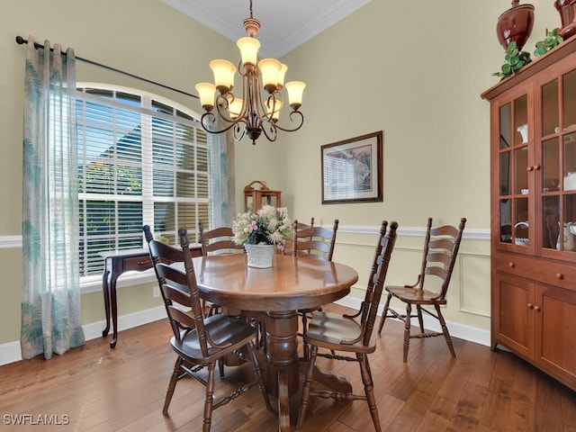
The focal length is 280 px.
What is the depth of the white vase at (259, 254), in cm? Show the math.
Endpoints: (244, 249), (274, 249)
True span: about 19.5 cm
Span in pixels = 274 - 244 = 30 px
Depth = focal length * true span / span in pixels = 280 * 19.5 / 30 = 182.0 cm
